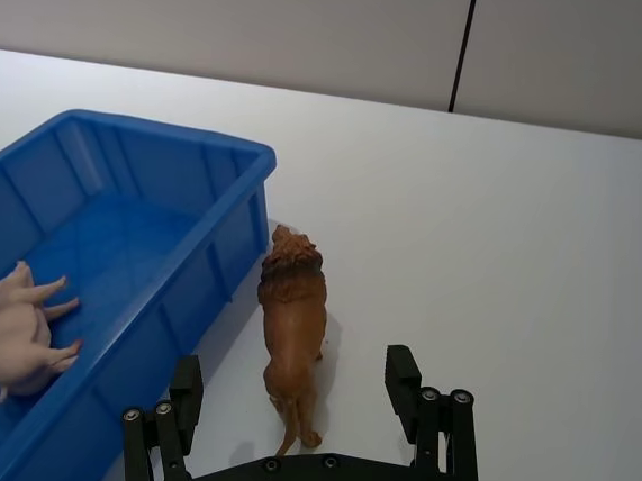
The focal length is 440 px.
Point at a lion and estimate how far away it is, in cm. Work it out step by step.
Pixel: (294, 288)
Endpoints: (292, 233), (292, 444)
Size in the image = 444 − 233 = 211 px
Actual size ≈ 9.8 cm
Depth = focal length × actual size ÷ size in the image = 440 × 9.8 ÷ 211 = 20.4 cm
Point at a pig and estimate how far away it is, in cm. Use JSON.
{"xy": [20, 363], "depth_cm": 23.0}
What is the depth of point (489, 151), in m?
0.377
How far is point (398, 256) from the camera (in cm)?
30.4
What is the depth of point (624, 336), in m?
0.246
